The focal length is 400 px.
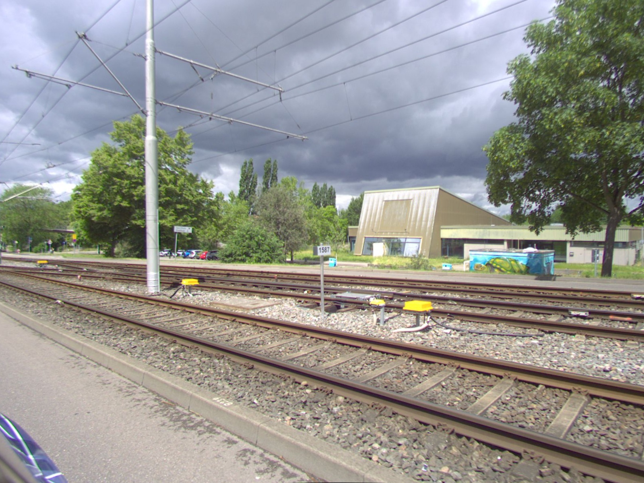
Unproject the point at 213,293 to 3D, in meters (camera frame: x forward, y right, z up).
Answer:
(11.93, -3.15, -1.49)

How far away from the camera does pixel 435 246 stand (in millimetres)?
55481

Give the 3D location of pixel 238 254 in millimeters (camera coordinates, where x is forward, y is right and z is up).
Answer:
(29005, -5907, -922)

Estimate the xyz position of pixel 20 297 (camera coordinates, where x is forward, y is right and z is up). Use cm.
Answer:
(1205, -872, -157)

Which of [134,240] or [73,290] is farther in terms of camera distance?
[134,240]

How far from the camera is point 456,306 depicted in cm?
858

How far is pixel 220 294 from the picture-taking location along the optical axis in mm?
11774

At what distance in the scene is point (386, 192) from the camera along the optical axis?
61.9m

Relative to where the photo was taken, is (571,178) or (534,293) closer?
(534,293)

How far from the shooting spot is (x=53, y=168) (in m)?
22.6

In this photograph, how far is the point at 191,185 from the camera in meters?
45.8

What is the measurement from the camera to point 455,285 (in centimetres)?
1216

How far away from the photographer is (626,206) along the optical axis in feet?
48.1

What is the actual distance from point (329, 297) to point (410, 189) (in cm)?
5106

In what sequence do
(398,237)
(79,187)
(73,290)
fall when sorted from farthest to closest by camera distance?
(398,237)
(79,187)
(73,290)

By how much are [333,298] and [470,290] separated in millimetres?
4213

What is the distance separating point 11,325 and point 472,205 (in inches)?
2532

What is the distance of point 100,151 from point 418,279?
39213 mm

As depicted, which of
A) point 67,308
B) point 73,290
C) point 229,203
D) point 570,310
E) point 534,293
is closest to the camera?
point 570,310

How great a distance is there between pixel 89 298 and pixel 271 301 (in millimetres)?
6218

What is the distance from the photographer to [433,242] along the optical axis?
54712mm

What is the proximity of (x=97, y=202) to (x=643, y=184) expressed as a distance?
45.7 m

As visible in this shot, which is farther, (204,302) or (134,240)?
(134,240)
